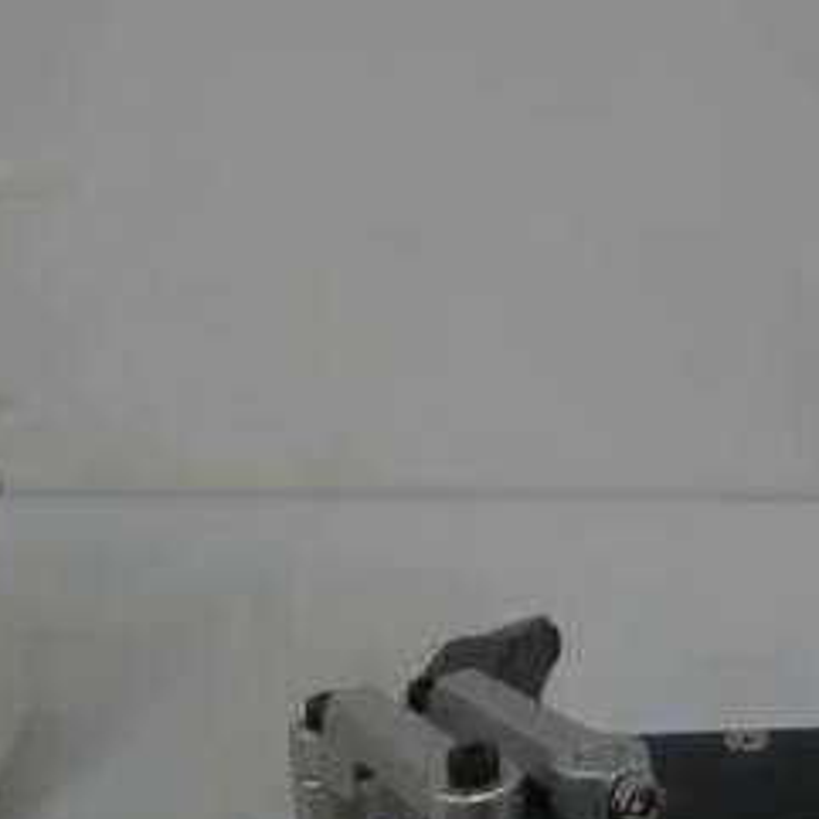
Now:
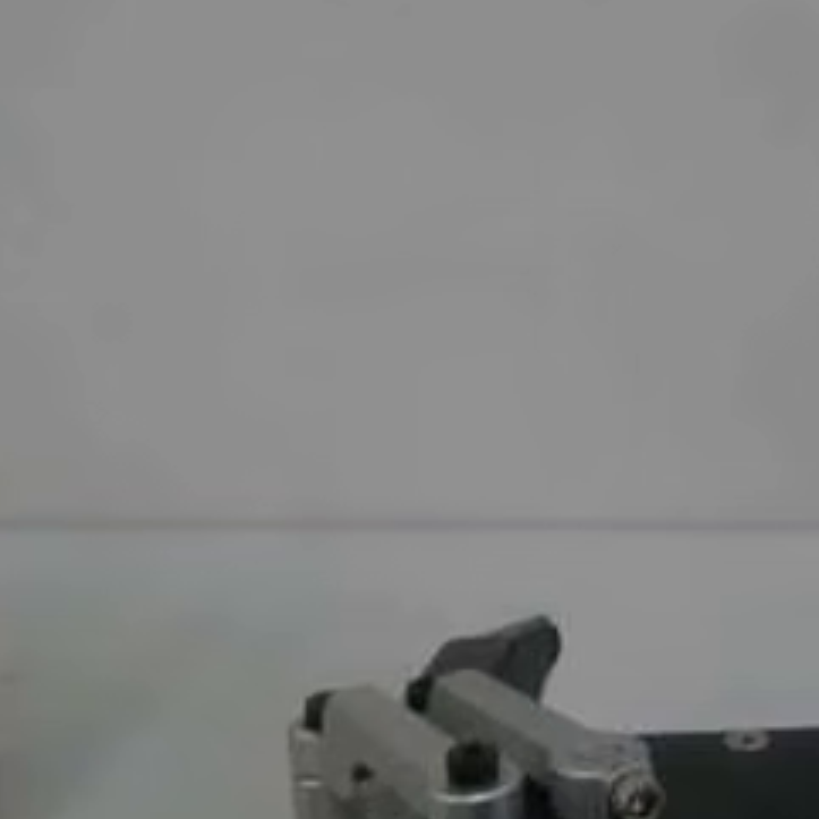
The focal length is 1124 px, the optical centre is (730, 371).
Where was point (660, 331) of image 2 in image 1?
[681, 303]
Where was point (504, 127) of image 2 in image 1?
[526, 98]
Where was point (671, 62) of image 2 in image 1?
[693, 34]
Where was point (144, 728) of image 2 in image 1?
[171, 689]
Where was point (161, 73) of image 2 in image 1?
[184, 43]
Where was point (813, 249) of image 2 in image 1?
out of view
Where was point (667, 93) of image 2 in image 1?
[690, 64]
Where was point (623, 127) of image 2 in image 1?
[645, 98]
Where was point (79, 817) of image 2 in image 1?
[110, 772]
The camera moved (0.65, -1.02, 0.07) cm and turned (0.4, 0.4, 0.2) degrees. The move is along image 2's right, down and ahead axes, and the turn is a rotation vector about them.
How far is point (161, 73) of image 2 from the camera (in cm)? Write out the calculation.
Match in image 1: (184, 43)
Lens distortion: small
Without the rotation = (184, 43) rotated by (-0.4, -0.4, -0.2) degrees = (174, 52)
Shift in y = 52 − 73 = -21 px
Pixels from centre = 52 − 371 = -319 px
Depth = (focal length × move down − pixels from centre × move ahead) ÷ shift = (1124 × (-1.02) − (-319) × 0.07) ÷ (-21) = (-1146.48 − (-22.33)) ÷ (-21) = -1124.15 ÷ (-21) = 53.5 cm
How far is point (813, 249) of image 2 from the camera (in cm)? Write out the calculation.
Match in image 1: out of view, so can't triangulate
Depth ≈ 54.7 cm
